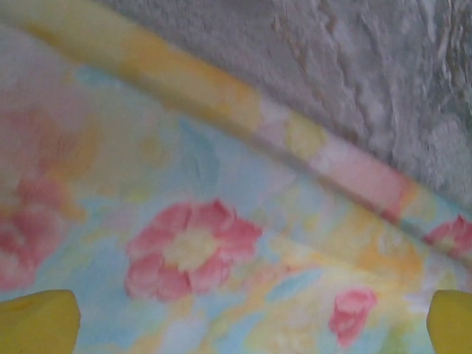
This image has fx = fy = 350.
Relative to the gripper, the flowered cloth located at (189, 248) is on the left.
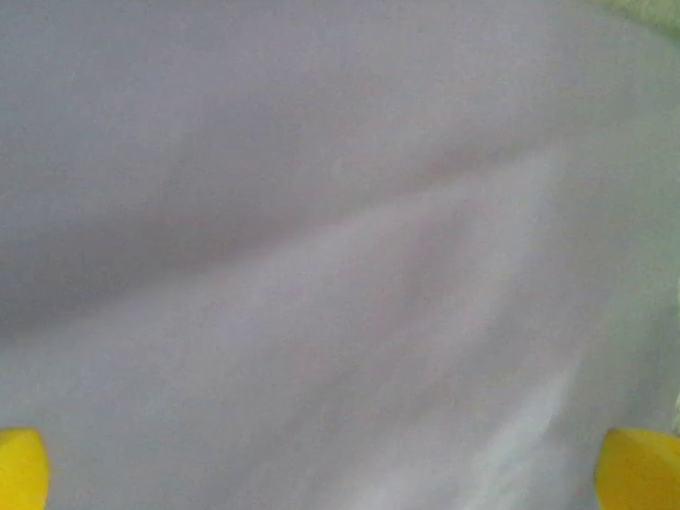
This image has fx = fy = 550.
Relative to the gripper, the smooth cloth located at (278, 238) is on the left.
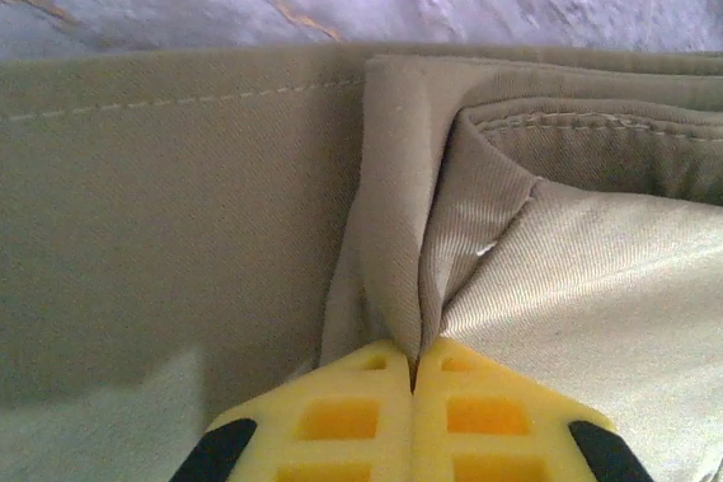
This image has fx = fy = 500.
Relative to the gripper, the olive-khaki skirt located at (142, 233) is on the left.
